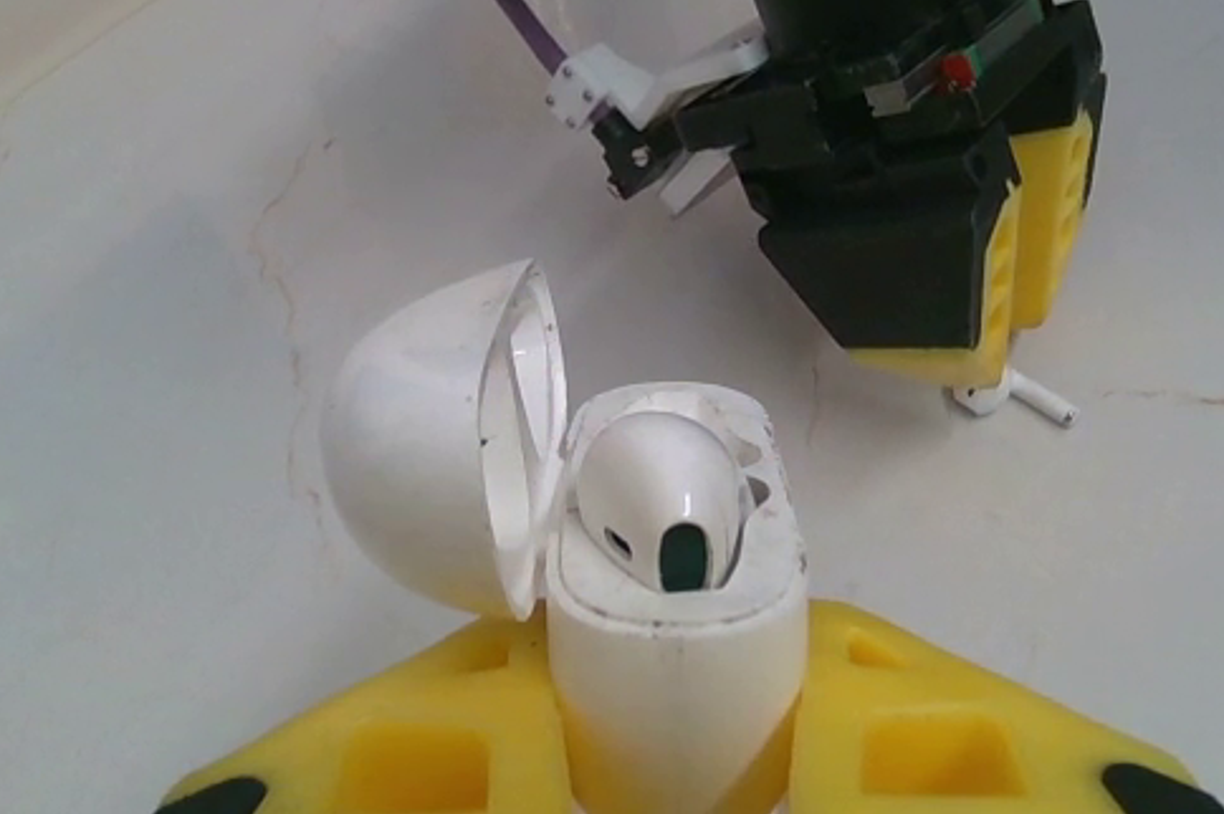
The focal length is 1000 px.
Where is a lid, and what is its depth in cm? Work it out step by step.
Pixel: (446, 410)
Endpoints: (420, 592), (463, 282)
Size in the image = sqrt((463 - 420)**2 + (592 - 282)**2) = 313 px
Real size ~ 2.6 cm
Distance = focal length * real size / size in the image = 1000 * 2.6 / 313 = 8.3 cm
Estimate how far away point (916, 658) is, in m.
0.08
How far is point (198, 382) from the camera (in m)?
0.34
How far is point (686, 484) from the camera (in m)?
0.08
